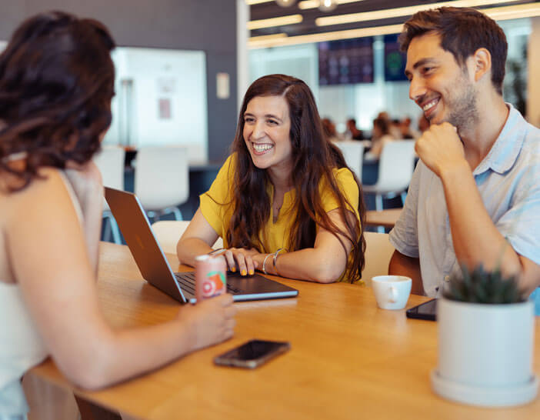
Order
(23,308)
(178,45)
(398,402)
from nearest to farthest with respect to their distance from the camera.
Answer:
(398,402) → (23,308) → (178,45)

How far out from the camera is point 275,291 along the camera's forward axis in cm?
143

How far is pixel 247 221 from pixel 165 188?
2665mm

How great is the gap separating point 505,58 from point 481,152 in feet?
0.84

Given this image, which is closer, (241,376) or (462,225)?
(241,376)

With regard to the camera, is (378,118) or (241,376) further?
(378,118)

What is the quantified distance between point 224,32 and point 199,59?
42 cm

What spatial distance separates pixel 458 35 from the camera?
1590 mm

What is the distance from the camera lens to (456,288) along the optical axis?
0.81 meters

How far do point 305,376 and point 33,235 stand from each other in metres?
0.45

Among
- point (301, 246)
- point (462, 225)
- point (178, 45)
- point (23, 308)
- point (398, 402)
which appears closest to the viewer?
point (398, 402)

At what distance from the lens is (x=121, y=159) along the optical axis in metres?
4.32

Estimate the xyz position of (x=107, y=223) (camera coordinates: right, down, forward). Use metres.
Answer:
(-1.40, 0.12, 5.27)

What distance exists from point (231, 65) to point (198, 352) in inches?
256

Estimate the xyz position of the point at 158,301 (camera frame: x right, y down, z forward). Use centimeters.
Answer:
(-25, 21, 140)

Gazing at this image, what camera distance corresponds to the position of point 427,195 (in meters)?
1.78

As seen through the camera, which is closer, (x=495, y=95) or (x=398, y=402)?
(x=398, y=402)

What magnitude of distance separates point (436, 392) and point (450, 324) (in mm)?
109

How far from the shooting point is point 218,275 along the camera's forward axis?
121 cm

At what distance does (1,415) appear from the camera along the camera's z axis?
1004 mm

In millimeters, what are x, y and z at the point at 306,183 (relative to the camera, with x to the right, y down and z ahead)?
(114, -83, 1911)

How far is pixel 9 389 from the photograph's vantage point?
1.01m

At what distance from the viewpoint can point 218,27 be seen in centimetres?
705
